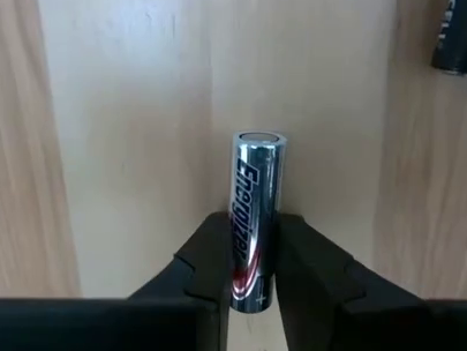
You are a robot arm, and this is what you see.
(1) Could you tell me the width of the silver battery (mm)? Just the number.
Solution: 11
